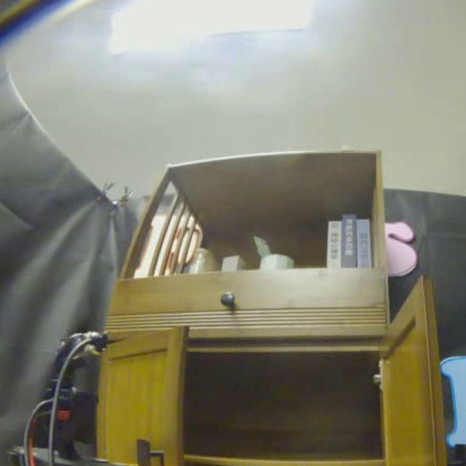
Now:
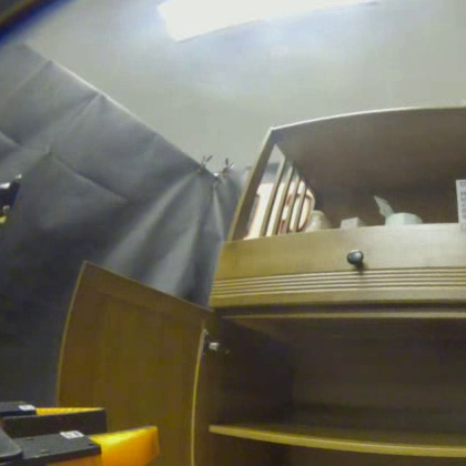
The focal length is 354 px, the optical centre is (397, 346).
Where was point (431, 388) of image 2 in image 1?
[302, 412]
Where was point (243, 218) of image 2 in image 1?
[137, 250]
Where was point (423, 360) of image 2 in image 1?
[294, 386]
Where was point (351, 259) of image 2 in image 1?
[224, 300]
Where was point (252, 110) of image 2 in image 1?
[160, 135]
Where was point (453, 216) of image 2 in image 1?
[322, 257]
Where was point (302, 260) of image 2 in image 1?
[184, 299]
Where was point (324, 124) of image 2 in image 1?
[216, 164]
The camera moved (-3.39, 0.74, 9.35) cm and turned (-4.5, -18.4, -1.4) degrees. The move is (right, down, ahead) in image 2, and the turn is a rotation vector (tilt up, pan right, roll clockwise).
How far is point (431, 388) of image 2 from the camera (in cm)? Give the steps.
In image 1: (302, 412)
Lens distortion: too large to triangulate
Depth by eye ≈ 77.7 cm
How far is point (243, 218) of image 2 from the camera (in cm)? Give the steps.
In image 1: (137, 250)
Lens distortion: too large to triangulate
Depth by eye ≈ 63.5 cm
